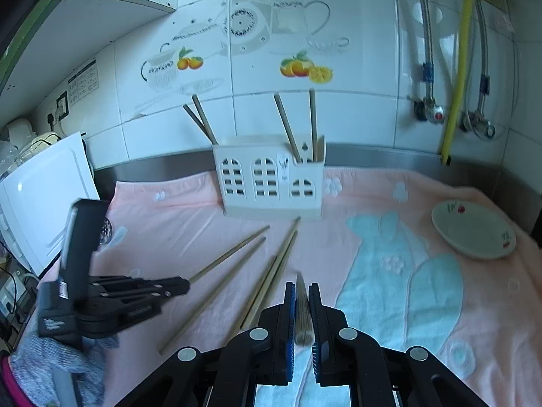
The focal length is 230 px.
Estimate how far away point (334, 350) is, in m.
0.069
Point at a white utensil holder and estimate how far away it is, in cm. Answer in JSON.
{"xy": [262, 182], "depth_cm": 38.4}
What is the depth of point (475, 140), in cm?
38.6
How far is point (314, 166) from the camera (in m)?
0.361
